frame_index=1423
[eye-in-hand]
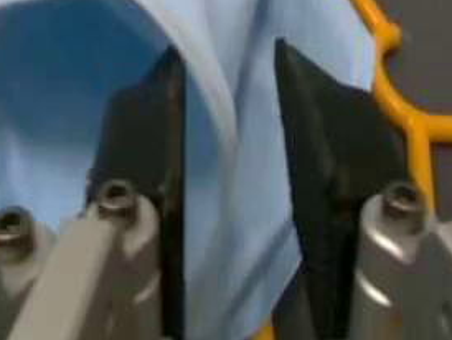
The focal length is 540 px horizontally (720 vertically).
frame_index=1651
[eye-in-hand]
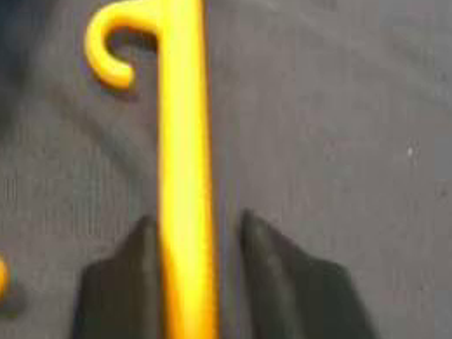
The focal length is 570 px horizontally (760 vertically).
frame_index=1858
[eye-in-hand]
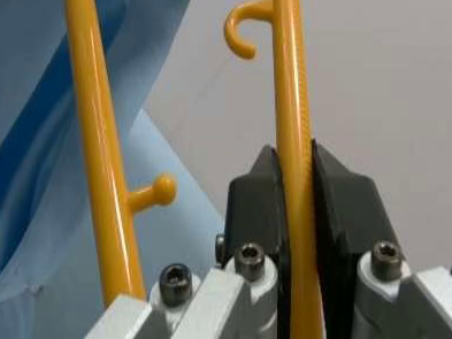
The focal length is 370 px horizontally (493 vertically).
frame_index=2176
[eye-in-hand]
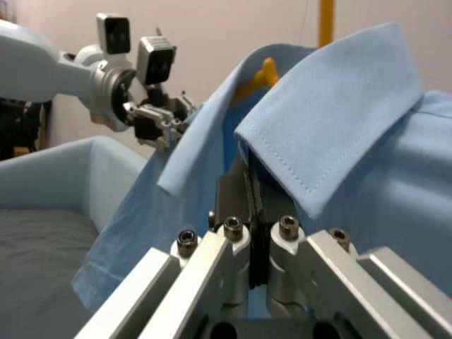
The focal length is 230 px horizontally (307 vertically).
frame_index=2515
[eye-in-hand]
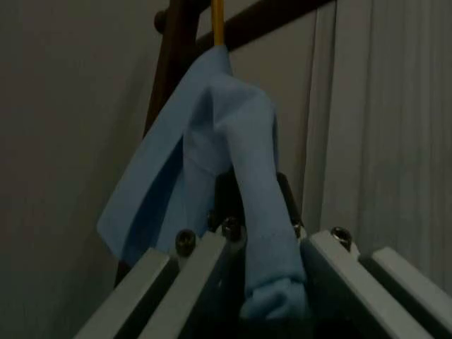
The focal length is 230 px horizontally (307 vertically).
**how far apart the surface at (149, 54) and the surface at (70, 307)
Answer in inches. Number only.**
12.8

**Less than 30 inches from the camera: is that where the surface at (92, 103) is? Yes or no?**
yes

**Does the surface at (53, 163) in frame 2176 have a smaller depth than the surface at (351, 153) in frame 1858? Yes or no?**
no

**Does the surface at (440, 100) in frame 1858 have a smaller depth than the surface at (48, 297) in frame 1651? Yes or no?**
no

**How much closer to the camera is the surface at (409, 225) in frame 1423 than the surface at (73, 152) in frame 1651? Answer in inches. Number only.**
2.4

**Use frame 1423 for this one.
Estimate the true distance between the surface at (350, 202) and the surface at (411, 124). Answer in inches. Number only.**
7.7

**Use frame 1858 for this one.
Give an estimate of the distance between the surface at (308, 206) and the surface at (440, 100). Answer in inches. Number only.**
25.1

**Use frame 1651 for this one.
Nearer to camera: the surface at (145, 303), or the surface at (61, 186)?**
surface at (145, 303)

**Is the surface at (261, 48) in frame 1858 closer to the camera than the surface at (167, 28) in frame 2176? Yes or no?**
yes

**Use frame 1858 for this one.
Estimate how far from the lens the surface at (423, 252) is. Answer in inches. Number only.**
24.1

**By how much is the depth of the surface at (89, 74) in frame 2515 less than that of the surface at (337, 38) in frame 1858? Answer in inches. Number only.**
13.2

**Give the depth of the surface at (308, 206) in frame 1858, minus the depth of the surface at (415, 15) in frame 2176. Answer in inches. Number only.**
-15.7

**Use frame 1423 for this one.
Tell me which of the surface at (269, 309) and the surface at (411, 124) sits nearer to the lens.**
surface at (269, 309)

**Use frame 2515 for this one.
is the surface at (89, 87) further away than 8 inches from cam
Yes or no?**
yes

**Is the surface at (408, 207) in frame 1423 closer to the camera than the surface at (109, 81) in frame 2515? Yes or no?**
yes

